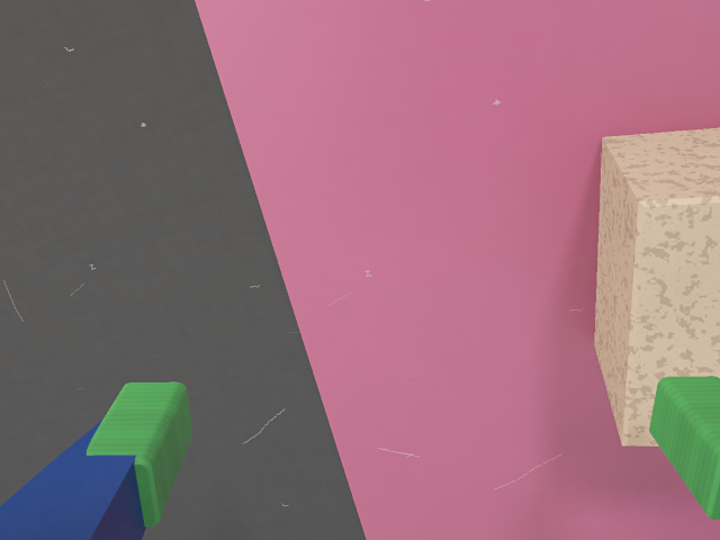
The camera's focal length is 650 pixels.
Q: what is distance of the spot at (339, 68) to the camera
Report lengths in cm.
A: Roughly 14.6 centimeters from the viewpoint.
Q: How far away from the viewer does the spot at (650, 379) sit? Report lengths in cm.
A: Around 12.7 centimeters.
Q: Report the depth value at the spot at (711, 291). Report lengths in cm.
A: Its depth is about 11.6 centimeters.
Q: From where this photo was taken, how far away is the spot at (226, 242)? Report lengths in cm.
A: The camera is 17.2 centimeters from the spot at (226, 242).
